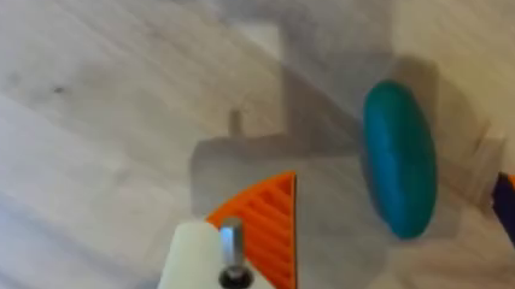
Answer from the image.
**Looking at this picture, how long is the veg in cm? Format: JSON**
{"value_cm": 8.7}

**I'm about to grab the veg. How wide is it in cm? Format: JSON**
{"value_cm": 3.4}

